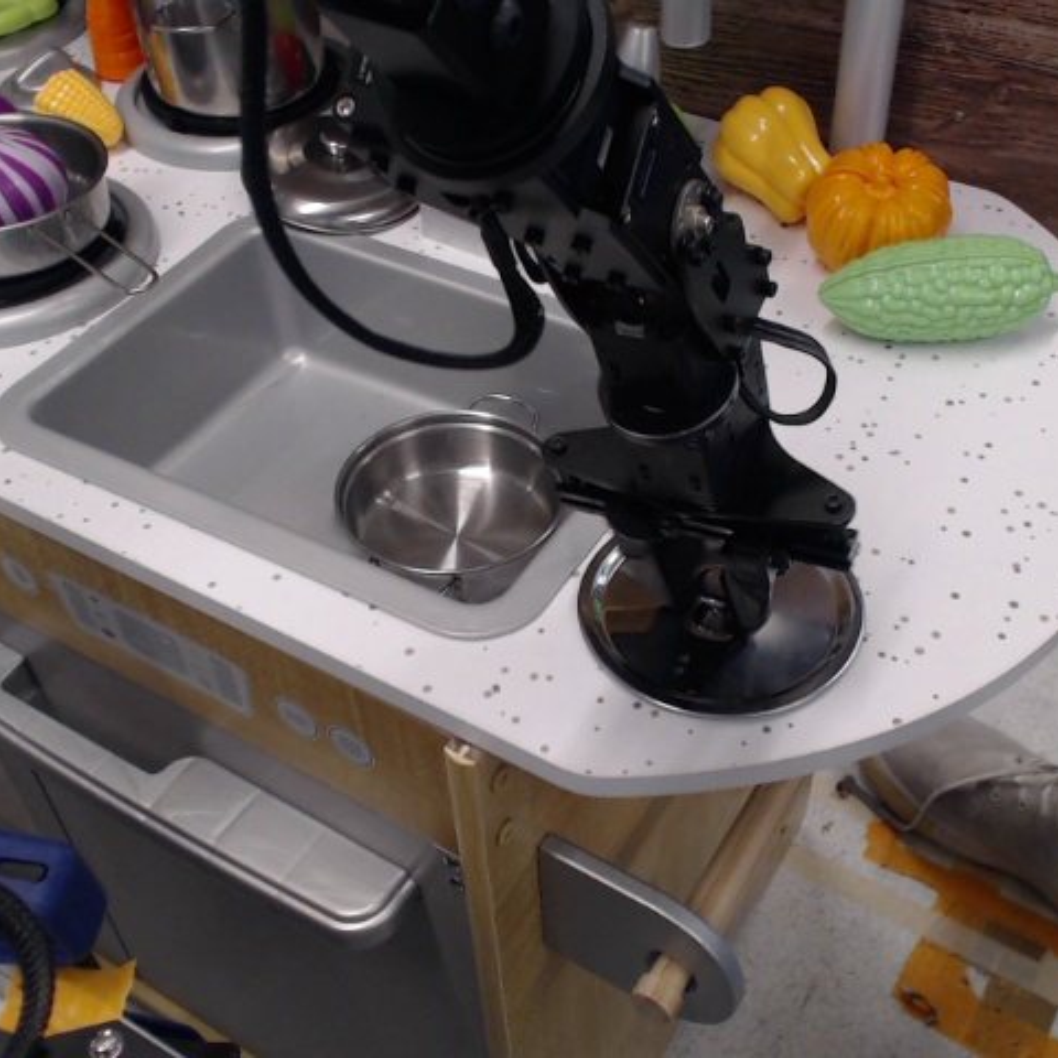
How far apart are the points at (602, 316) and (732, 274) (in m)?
0.04
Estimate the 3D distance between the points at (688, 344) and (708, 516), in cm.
9.0
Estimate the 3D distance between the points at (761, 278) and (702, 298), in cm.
4.2
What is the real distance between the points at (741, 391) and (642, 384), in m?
0.04
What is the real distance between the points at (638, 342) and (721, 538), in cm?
10.0
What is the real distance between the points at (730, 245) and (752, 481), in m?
0.09
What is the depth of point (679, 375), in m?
0.36
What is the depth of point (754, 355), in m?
0.40
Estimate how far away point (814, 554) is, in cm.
41.7
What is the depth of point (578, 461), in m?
0.43
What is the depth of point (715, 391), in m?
0.38
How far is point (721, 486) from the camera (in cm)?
40.2
